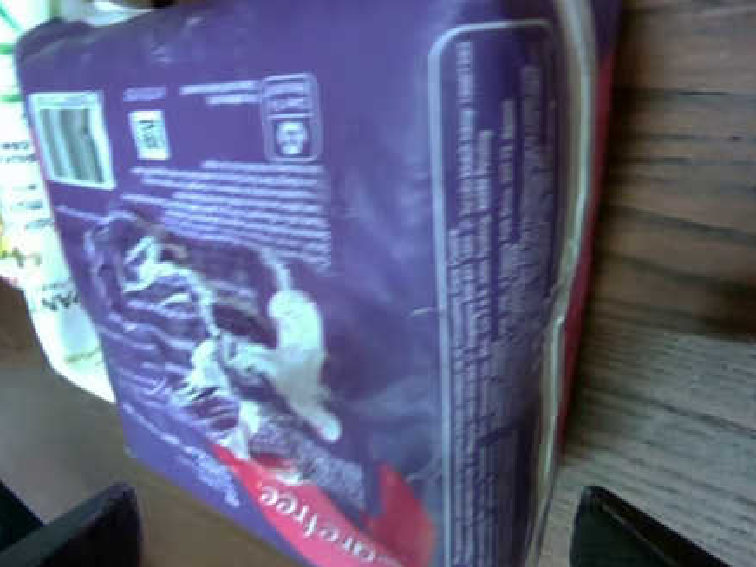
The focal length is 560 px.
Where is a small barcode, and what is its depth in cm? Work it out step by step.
Location: (71, 132)
Endpoints: (65, 94), (80, 184)
Size in the image = √((80 - 65)² + (184 - 94)²) = 91 px
Real size ≈ 1.8 cm
Depth = focal length · real size / size in the image = 560 · 1.8 / 91 = 11.1 cm
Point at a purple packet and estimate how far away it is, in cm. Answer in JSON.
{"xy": [321, 158], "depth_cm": 7.7}
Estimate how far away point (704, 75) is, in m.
0.094
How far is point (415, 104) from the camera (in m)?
0.067
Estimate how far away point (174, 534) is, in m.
0.341
